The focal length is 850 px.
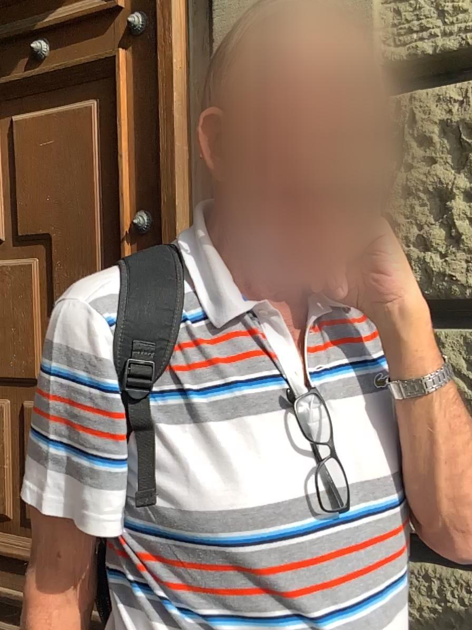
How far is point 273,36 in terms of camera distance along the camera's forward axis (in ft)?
2.73

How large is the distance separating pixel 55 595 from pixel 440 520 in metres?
0.45

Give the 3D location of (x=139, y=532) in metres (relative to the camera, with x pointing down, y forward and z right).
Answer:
(0.23, 0.88, -0.10)

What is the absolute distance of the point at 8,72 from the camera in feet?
8.35

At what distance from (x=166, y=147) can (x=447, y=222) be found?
0.74 meters

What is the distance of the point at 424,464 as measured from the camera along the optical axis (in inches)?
35.9

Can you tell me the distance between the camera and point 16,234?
2564mm

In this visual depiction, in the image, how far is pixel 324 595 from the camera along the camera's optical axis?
853 millimetres

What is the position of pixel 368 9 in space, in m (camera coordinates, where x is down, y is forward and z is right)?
(-0.65, 1.83, 0.28)

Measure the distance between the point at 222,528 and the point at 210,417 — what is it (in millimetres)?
126

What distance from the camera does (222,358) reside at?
2.94ft

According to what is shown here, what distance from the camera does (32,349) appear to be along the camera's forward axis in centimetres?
252

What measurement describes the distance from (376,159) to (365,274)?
1053 millimetres

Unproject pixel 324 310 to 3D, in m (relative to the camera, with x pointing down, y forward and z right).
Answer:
(-0.01, 0.93, 0.10)

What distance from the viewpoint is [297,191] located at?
0.87 m

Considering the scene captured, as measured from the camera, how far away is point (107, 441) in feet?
2.79

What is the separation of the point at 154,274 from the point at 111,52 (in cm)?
160

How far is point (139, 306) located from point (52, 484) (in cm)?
23
